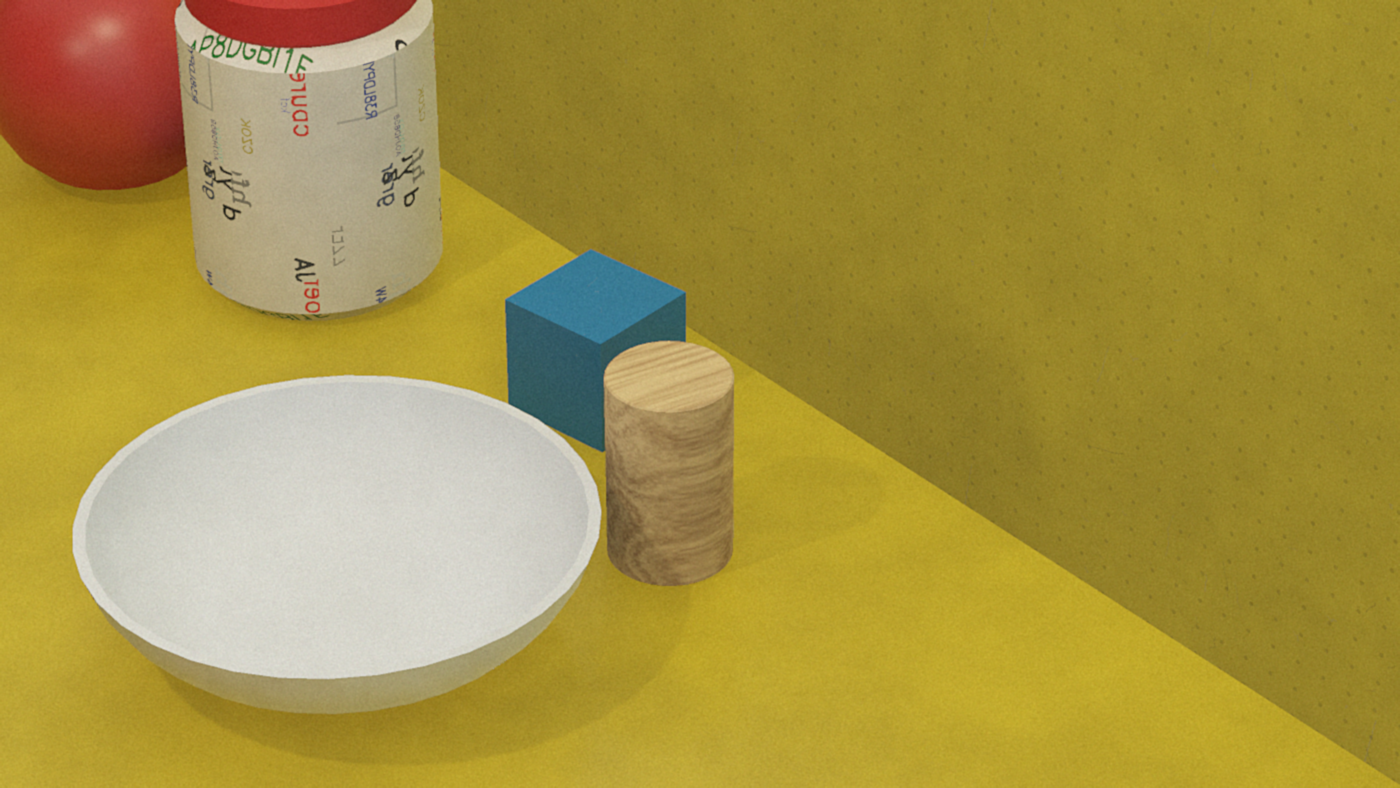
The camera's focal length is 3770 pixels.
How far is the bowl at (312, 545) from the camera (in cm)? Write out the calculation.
Actual size ≈ 12.7 cm
Opposite edges: (73, 545), (595, 545)
Size in the image = 595 - 73 = 522 px
Distance from the camera = focal length × actual size / size in the image = 3770 × 12.7 / 522 = 91.7 cm
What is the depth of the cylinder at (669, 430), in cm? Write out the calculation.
Actual size ≈ 6.2 cm
Opposite edges: (669, 341), (669, 585)
Size in the image = 585 - 341 = 244 px
Distance from the camera = focal length × actual size / size in the image = 3770 × 6.2 / 244 = 95.8 cm
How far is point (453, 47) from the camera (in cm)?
164.8
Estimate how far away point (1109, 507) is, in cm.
140.0
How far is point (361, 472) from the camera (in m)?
0.98
